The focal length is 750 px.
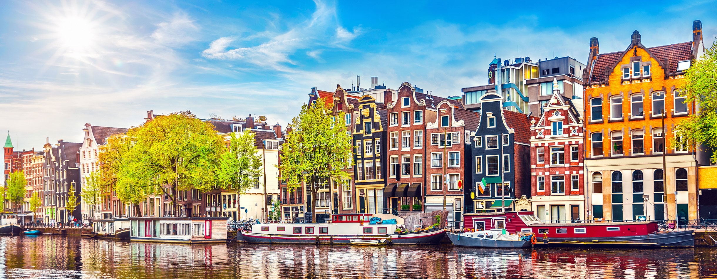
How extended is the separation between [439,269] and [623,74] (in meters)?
35.9

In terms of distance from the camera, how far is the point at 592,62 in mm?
78938

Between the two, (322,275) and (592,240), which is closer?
(322,275)

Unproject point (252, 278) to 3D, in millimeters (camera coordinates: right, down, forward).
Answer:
(-6624, 8694, 46719)

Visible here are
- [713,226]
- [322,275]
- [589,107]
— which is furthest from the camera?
[589,107]

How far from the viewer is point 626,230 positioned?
61.5 metres

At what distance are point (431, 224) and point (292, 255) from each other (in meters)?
18.3

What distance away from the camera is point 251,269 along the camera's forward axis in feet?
173

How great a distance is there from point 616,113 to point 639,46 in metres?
6.92

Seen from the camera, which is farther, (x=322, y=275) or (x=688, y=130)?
(x=688, y=130)

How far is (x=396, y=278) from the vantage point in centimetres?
4544

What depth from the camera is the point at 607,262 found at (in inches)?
2024

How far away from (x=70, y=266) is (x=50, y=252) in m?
20.8

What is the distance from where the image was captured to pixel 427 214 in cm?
7706

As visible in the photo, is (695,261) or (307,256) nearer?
(695,261)

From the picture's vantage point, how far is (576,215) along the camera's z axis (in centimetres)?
7669

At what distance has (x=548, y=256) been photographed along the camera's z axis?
56844 millimetres

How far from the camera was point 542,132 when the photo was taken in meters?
78.2

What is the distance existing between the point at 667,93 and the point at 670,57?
12.4 feet

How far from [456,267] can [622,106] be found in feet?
108

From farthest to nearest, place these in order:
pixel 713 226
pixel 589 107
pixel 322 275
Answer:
pixel 589 107
pixel 713 226
pixel 322 275

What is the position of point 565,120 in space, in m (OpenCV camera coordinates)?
(21.31, -1.98, 77.12)

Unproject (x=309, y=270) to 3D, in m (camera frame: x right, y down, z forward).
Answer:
(-3.34, 8.97, 51.47)
